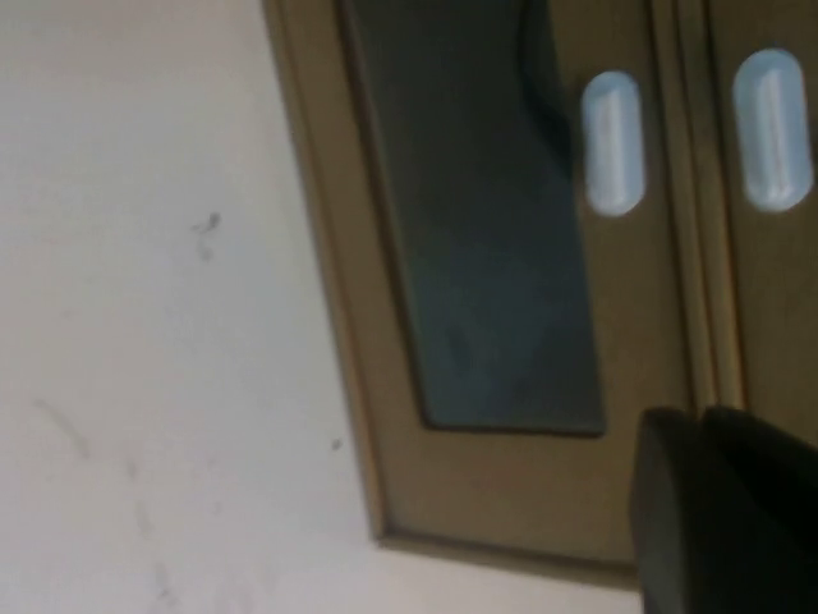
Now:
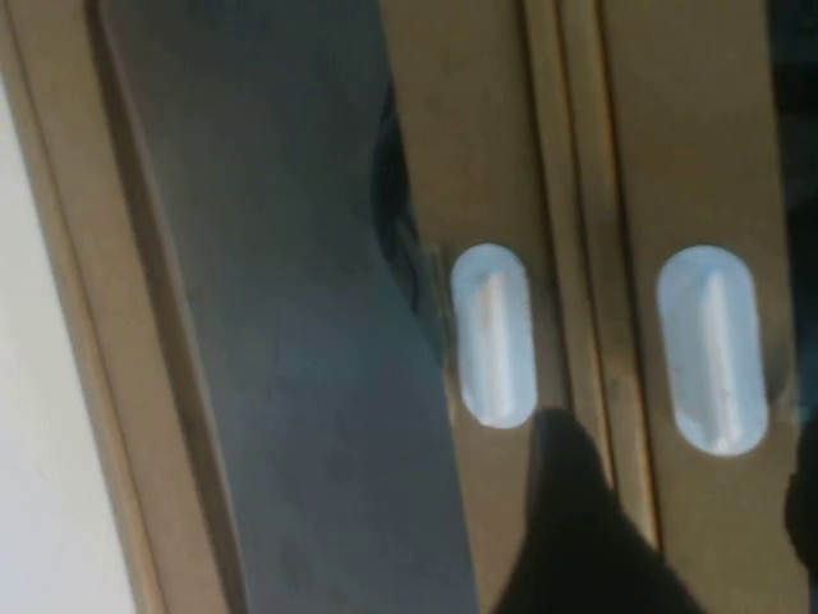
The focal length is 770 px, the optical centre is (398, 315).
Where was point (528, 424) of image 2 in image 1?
[637, 207]
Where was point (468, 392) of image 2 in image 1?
[592, 189]
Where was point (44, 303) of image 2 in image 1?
[278, 166]
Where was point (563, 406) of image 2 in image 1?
[663, 189]
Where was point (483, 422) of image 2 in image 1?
[603, 211]
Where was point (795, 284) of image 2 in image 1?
out of view
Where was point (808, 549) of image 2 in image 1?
on the gripper
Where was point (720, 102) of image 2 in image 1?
out of view
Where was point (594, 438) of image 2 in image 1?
[690, 212]
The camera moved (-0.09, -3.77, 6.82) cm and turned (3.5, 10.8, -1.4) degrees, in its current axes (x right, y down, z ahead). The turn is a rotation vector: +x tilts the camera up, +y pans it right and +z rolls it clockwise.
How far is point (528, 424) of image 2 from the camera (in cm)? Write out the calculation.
In image 1: (637, 207)
Lens distortion: small
Corrected for the turn = (637, 207) rotated by (-3.5, -10.8, 1.4) degrees = (486, 262)
Disparity in y = 262 − 424 = -162 px
Pixels from centre = 262 − 315 = -53 px
Depth = (focal length × move down − pixels from centre × move ahead) ÷ disparity = (770 × (-3.77) − (-53) × 6.82) ÷ (-162) = (-2902.9 − (-361.46)) ÷ (-162) = -2541.44 ÷ (-162) = 15.7 cm
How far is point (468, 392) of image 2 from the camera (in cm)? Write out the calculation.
In image 1: (592, 189)
Lens distortion: small
Corrected for the turn = (592, 189) rotated by (-3.5, -10.8, 1.4) degrees = (444, 243)
Disparity in y = 243 − 392 = -149 px
Pixels from centre = 243 − 315 = -72 px
Depth = (focal length × move down − pixels from centre × move ahead) ÷ disparity = (770 × (-3.77) − (-72) × 6.82) ÷ (-149) = (-2902.9 − (-491.04)) ÷ (-149) = -2411.86 ÷ (-149) = 16.2 cm
